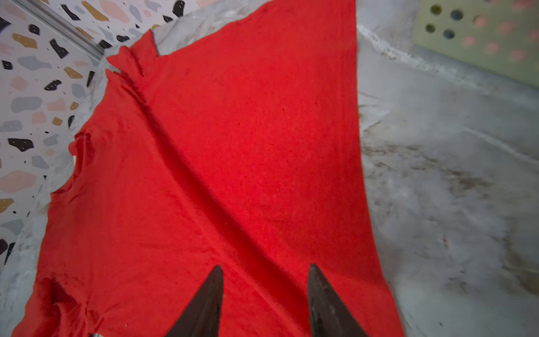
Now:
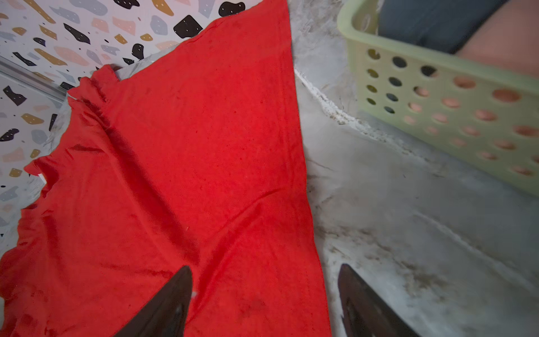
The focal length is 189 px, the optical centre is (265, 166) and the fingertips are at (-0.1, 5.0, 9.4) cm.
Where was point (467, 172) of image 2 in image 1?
[521, 92]
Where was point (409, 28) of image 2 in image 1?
out of view
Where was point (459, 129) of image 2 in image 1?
[524, 39]
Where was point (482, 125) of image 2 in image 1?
out of view
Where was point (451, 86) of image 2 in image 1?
out of view
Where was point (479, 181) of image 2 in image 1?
[533, 99]
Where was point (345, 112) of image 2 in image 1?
[396, 49]
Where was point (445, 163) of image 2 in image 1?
[499, 85]
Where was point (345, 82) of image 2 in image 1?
[398, 23]
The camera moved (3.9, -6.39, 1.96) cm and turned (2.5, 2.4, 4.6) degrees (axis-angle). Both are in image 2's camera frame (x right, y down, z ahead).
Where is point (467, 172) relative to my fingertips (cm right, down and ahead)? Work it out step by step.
Same point in image 1: (521, 92)
Lens distortion: small
With the camera's turn undone = (521, 92) rotated by (-2.5, -2.4, -4.6) degrees = (490, 86)
Parallax in y = 86 - 172 = -86 px
Pixels from centre = 86 - 166 = -80 px
Depth = (focal length * move down - pixels from centre * move ahead) / parallax = (189 * (-6.39) - (-80) * 1.96) / (-86) = (-1207.71 - (-156.8)) / (-86) = -1050.91 / (-86) = 12.2 cm
Right of the camera = (x - centre x) * depth / focal length = (467 - 265) * 12.2 / 189 = 13.0 cm
Down from the camera = (y - centre y) * depth / focal length = (172 - 166) * 12.2 / 189 = 0.4 cm
From the fingertips = (right, down, depth) - fingertips = (13.0, 0.4, 12.2) - (-0.1, 5.0, 9.4) = (13.1, -4.6, 2.8) cm
Between the fingers? no
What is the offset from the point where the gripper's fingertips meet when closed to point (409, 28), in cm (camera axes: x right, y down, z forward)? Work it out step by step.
Same point in image 1: out of view, so can't triangulate
Depth by eye ≈ 10.6 cm
Right of the camera ≈ 8.1 cm
Down from the camera ≈ -7.3 cm
From the fingertips = (right, down, depth) - fingertips = (8.1, -7.3, 10.6) - (-0.1, 5.0, 9.4) = (8.2, -12.3, 1.2) cm
Between the fingers? no
